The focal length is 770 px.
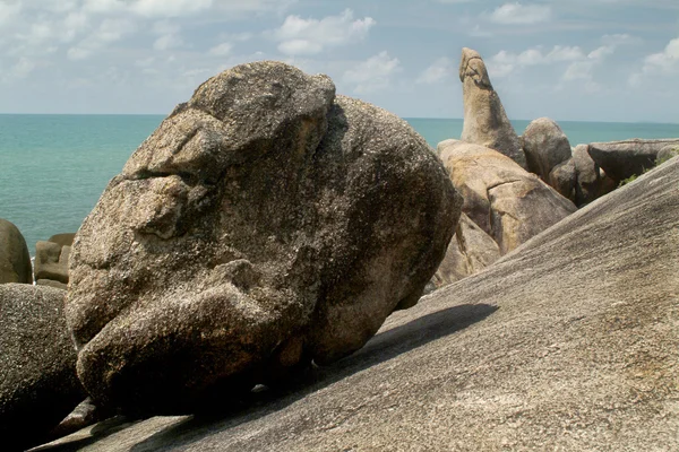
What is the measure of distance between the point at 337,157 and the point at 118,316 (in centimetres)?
215

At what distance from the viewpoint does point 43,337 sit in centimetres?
686

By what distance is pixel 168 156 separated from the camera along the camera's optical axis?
20.2 feet

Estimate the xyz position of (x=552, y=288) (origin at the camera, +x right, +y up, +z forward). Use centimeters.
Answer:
(172, -51, 620)

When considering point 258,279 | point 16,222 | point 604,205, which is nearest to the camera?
point 258,279

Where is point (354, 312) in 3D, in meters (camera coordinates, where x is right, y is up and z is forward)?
(0.13, -0.72, 6.39)

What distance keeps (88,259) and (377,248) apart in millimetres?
2314

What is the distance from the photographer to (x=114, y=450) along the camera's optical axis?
646 cm

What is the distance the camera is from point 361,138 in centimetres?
644

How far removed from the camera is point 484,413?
13.4ft

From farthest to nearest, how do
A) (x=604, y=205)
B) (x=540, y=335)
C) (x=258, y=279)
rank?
(x=604, y=205) > (x=258, y=279) > (x=540, y=335)

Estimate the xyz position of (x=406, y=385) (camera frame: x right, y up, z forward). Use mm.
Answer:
(441, -1048, 5027)

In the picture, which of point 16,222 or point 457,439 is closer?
point 457,439

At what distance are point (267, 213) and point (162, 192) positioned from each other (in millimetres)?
840

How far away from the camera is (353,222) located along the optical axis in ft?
20.5

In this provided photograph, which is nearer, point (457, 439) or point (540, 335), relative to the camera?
point (457, 439)

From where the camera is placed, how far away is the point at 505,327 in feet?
18.0

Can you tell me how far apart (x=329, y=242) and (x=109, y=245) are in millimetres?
1730

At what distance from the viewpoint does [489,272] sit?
29.2 feet

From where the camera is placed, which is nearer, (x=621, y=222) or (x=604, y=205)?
(x=621, y=222)

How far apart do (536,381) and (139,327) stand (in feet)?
9.51

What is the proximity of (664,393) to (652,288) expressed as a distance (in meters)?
1.43

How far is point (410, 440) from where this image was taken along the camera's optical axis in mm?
4141
